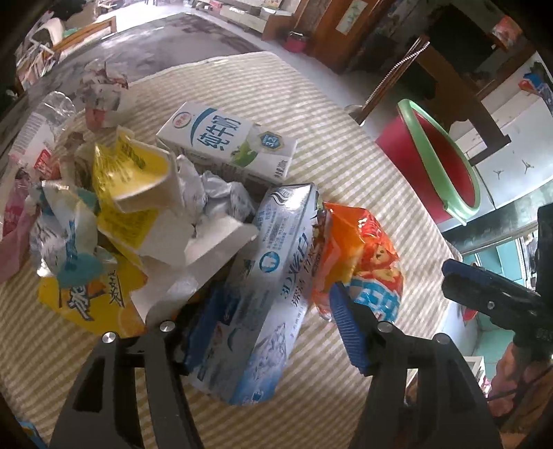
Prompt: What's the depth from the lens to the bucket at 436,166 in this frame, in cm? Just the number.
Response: 21.8

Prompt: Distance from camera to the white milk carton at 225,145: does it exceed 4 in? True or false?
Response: true

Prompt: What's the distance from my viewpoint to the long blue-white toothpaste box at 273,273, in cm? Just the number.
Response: 11.7

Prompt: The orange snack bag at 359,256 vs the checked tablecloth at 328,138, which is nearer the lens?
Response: orange snack bag

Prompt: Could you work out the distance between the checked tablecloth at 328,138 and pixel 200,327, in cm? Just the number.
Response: 24.0

